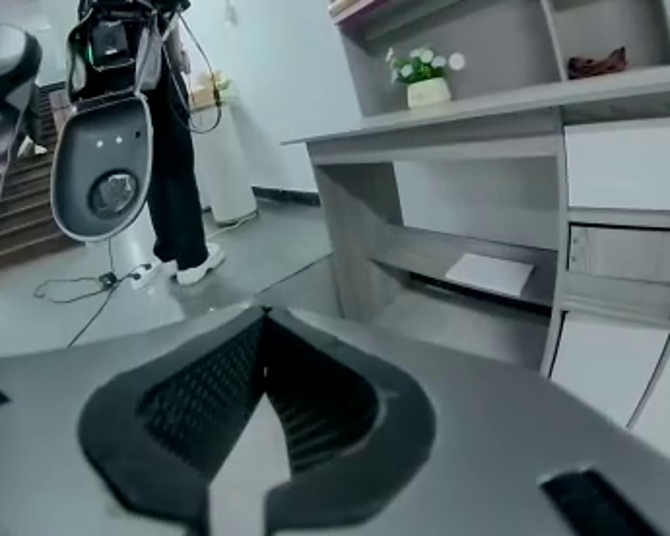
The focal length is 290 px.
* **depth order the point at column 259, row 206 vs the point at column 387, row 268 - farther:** point at column 259, row 206
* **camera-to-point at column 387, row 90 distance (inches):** 36.7
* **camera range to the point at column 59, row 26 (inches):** 62.6
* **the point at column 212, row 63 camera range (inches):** 70.7
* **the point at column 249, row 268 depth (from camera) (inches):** 43.9
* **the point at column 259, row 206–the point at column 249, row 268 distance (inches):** 38.9
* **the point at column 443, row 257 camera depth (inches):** 35.5
